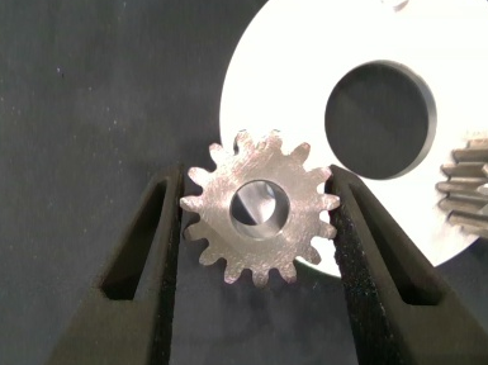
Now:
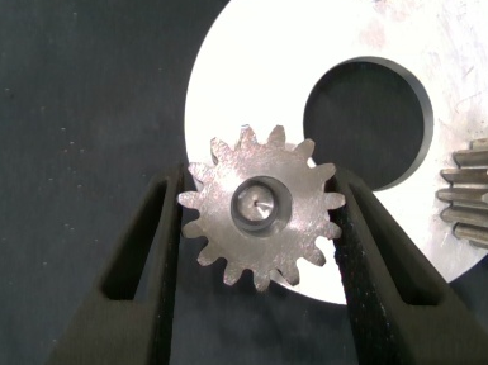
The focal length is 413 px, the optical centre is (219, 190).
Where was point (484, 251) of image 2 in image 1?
[474, 237]
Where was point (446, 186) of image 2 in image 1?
[445, 179]
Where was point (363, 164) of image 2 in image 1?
[373, 156]
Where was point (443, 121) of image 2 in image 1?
[445, 121]
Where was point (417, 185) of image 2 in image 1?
[419, 177]
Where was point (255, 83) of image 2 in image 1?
[285, 77]
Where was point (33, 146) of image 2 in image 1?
[80, 122]
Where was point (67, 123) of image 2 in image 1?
[112, 103]
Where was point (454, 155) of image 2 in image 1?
[453, 152]
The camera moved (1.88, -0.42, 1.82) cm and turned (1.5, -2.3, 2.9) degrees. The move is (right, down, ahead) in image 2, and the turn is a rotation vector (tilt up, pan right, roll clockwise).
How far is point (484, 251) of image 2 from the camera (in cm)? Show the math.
Same point in image 1: (474, 237)
Lens distortion: small
With the camera's turn undone = (474, 237) rotated by (-1.5, 2.3, -2.9) degrees = (501, 236)
Shift in x = 501 − 484 = 17 px
Pixels from centre = 501 − 219 = 282 px
Depth = (focal length × move right − pixels from centre × move ahead) / shift = (413 × 1.88 − 282 × 1.82) / 17 = (776.44 − 513.24) / 17 = 263.2 / 17 = 15.5 cm
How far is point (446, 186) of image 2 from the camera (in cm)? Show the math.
Same point in image 1: (445, 179)
Lens distortion: small
With the camera's turn undone = (445, 179) rotated by (-1.5, 2.3, -2.9) degrees = (466, 178)
Shift in x = 466 − 446 = 20 px
Pixels from centre = 466 − 219 = 247 px
Depth = (focal length × move right − pixels from centre × move ahead) / shift = (413 × 1.88 − 247 × 1.82) / 20 = (776.44 − 449.54) / 20 = 326.9 / 20 = 16.3 cm
